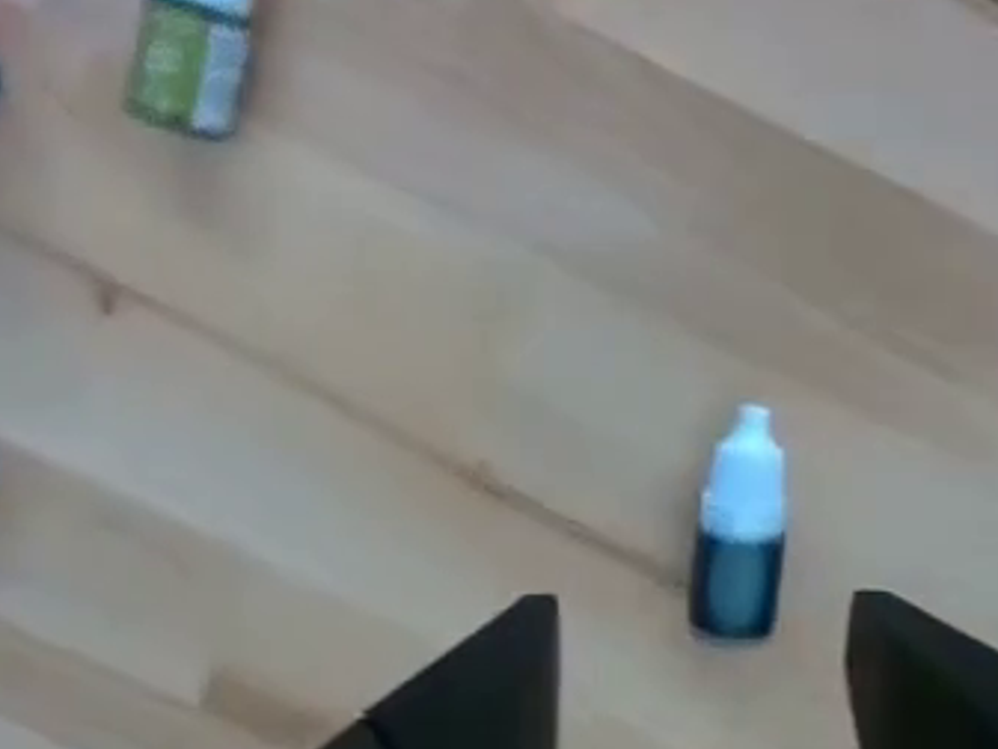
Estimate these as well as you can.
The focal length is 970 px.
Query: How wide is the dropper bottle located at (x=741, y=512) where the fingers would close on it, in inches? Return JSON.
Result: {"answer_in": 0.7}
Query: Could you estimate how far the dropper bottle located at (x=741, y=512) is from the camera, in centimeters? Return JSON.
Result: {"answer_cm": 19.6}
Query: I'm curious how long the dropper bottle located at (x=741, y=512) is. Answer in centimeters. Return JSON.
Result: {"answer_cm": 4.8}
